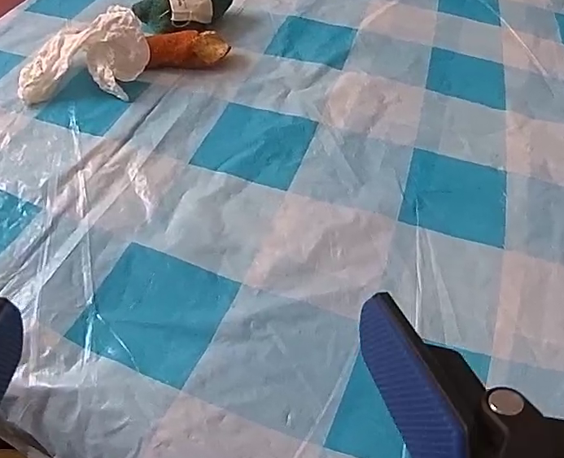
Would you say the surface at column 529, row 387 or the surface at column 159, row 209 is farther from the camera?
the surface at column 159, row 209
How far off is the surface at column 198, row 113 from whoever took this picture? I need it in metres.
approximately 0.280 metres
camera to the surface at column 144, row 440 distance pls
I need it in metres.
approximately 0.164 metres
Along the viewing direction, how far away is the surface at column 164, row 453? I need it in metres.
approximately 0.161 metres
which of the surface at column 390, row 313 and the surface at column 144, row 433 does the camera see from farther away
the surface at column 144, row 433
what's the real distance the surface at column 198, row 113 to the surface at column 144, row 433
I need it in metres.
approximately 0.182 metres
